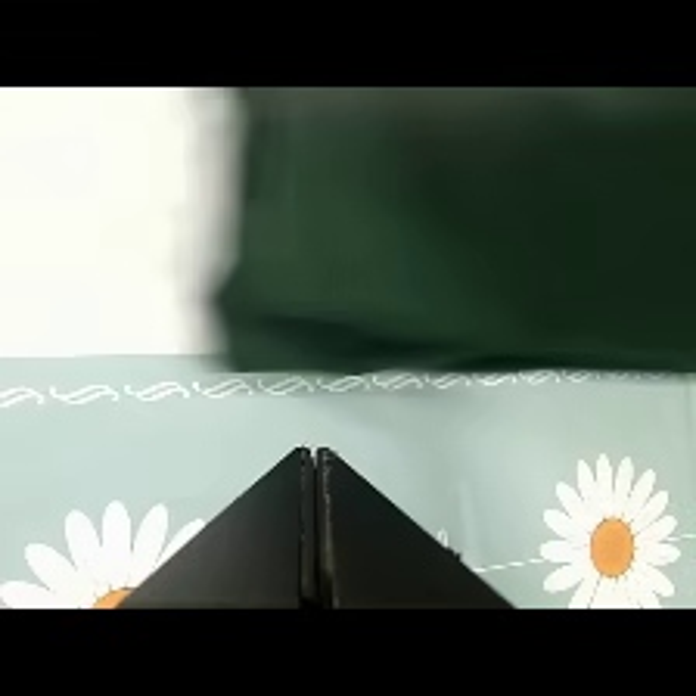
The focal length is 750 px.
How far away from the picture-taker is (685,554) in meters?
0.511

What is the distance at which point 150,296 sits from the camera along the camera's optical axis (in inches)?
14.91

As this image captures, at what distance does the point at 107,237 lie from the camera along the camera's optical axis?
14.64 inches

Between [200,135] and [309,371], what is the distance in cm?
13.9

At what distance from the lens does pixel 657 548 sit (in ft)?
1.646

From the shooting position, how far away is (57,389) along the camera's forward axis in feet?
1.173

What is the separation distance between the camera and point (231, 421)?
0.391m

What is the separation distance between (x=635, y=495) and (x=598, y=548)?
4.7cm

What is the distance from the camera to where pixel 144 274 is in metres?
0.378

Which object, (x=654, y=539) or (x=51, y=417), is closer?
(x=51, y=417)

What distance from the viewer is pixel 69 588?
352 millimetres

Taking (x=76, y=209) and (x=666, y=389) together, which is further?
(x=666, y=389)

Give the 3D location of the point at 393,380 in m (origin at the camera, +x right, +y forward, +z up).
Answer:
(0.040, 0.432, -0.012)

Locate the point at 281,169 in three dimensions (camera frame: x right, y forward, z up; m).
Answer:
(-0.024, 0.408, 0.104)

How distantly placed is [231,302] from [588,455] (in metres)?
0.256

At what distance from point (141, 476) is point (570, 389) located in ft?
0.909

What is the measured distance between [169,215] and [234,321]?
6.4 centimetres

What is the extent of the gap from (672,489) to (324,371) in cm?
27.0

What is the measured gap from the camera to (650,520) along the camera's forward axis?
50.2cm

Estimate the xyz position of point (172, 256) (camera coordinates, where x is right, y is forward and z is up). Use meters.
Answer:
(-0.078, 0.385, 0.054)
